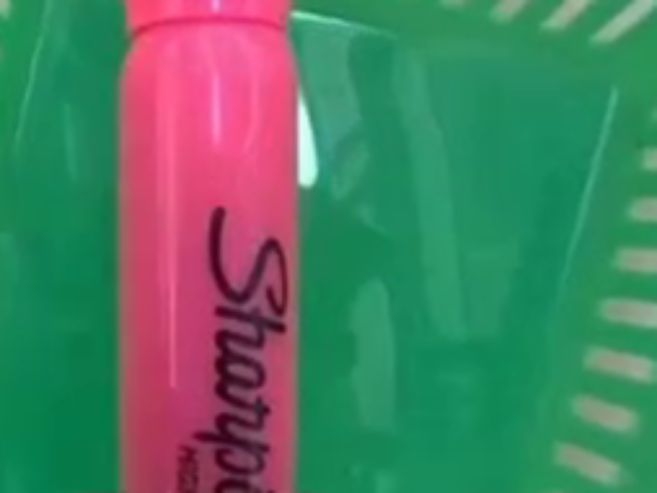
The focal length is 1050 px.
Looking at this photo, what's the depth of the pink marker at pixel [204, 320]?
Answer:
It's 8.8 cm away.
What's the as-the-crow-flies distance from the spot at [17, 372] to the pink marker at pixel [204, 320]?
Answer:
Around 7.2 cm, point to point.
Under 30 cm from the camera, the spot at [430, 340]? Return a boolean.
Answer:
True
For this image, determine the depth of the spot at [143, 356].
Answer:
Maybe 8.8 cm.
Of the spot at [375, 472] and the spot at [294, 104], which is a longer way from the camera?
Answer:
The spot at [375, 472], I'd say.
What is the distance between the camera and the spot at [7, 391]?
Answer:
Estimated at 14.9 cm.
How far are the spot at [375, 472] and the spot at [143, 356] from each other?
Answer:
It's about 7.9 cm.
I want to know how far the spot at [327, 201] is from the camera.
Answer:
That's 15.8 cm.
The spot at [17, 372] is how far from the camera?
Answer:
That's 14.9 cm.
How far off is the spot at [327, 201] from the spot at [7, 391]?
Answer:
I get 5.5 cm.
